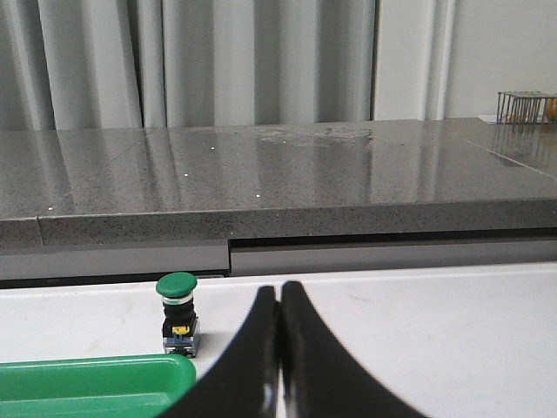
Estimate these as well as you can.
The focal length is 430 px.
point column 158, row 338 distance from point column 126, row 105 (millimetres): 772
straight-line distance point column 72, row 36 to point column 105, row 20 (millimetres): 102
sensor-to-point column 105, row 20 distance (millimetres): 1015
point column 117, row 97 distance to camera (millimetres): 1074
